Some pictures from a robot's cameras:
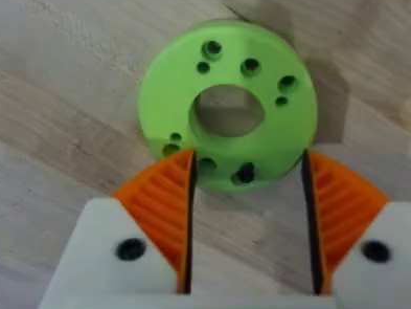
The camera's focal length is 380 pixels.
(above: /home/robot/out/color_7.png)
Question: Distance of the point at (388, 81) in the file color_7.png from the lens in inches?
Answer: ~7.4 in

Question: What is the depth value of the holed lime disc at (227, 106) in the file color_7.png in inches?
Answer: ~8.0 in

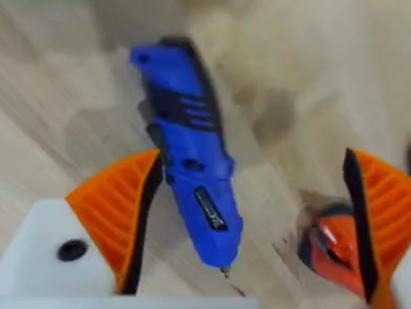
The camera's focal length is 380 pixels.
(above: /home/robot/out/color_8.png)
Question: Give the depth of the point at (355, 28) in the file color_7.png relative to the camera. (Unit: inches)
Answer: ~7.0 in

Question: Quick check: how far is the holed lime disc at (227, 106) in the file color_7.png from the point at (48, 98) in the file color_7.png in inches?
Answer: ~3.8 in

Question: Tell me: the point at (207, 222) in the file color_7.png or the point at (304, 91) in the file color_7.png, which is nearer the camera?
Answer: the point at (304, 91) in the file color_7.png

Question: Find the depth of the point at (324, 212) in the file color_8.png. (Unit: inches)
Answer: ~16.1 in

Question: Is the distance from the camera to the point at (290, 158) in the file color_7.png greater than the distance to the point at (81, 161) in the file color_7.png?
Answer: nope

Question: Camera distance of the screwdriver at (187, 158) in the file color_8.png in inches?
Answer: ~11.3 in

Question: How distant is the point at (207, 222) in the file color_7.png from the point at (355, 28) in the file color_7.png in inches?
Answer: ~5.7 in

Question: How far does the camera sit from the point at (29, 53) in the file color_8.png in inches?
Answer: ~10.2 in

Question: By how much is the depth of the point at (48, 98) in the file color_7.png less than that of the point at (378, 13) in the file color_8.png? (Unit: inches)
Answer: 4.0 in

